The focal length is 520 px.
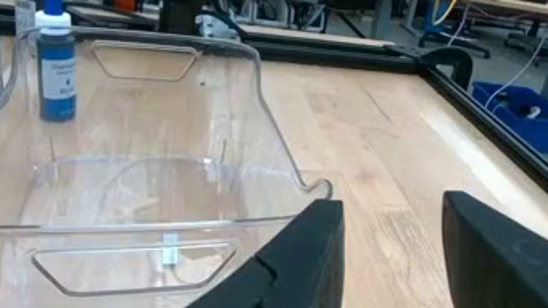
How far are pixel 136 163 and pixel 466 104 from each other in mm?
415

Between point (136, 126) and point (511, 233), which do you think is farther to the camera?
point (136, 126)

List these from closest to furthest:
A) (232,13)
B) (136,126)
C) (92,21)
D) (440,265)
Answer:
(440,265) < (136,126) < (92,21) < (232,13)

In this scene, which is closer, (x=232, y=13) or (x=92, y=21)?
(x=92, y=21)

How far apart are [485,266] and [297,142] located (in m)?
0.44

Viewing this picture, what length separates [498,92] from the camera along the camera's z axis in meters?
2.81

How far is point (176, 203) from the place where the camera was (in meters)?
0.40

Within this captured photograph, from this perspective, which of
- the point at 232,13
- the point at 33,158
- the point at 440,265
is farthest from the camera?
the point at 232,13

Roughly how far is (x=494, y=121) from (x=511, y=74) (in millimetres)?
3470

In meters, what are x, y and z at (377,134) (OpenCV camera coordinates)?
(0.114, -0.021, 0.555)

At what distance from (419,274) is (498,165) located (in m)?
0.23

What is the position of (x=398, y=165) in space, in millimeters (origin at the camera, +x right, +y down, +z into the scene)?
(123, 11, 499)

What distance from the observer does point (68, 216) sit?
374mm

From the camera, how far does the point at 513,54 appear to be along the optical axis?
13.839ft

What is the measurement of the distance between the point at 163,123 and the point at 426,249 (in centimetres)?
26.6

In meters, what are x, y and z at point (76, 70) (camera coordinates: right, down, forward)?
(-0.185, -0.080, 0.516)

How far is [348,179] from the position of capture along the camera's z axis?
46.2cm

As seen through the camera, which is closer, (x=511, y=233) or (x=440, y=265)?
(x=511, y=233)

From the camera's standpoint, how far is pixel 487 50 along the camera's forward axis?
4182 mm

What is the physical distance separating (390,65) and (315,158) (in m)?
0.34

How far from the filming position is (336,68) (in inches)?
29.26

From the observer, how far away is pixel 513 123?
2.57 m

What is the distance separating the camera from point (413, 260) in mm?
369
